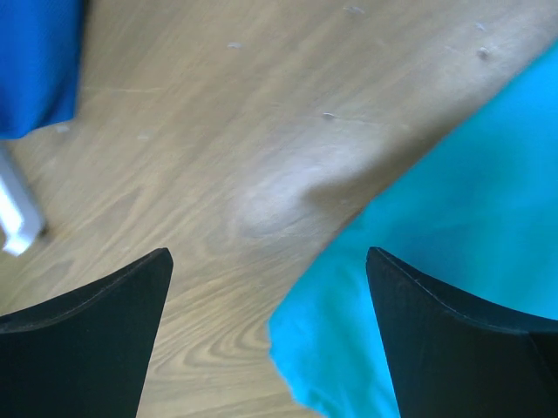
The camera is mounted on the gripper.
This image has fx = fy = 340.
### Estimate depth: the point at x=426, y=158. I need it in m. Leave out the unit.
0.145

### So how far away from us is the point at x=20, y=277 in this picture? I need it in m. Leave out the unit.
0.387

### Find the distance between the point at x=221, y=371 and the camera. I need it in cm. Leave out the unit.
26.3

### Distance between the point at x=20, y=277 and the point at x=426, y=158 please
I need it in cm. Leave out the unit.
44.5

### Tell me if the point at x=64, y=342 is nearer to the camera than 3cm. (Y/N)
N

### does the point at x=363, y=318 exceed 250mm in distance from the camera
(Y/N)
N

